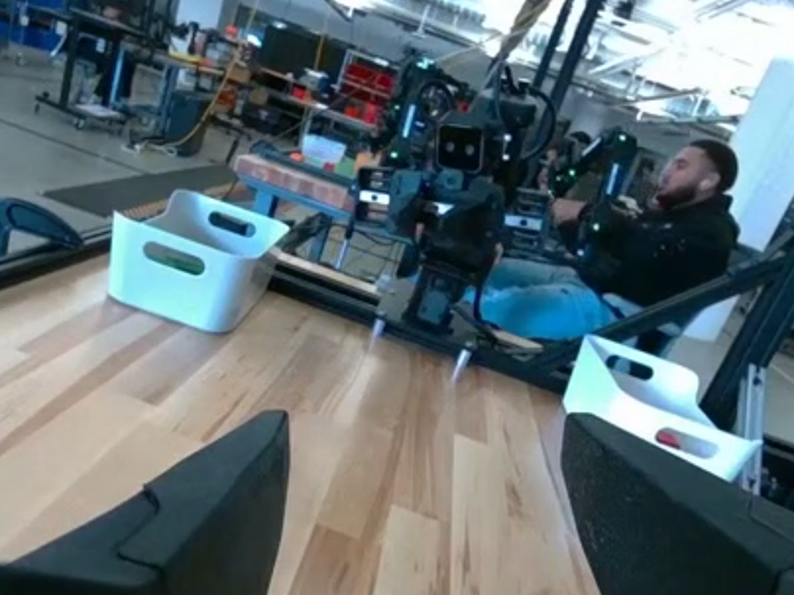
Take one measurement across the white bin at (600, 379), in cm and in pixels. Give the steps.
Physical size ≈ 19.4 cm
Opposite edges: (574, 367), (760, 447)
Apparent size = √((760 − 574)² + (447 − 367)²) = 202 px
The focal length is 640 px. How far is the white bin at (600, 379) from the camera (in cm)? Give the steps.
Distance = focal length × physical size / apparent size = 640 × 19.4 / 202 = 61.5 cm
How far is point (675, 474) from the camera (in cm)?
8.0
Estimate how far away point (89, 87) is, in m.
5.10
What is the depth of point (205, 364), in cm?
54.0
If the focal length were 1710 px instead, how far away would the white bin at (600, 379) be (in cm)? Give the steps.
Distance = focal length × physical size / apparent size = 1710 × 19.4 / 202 = 164.2 cm
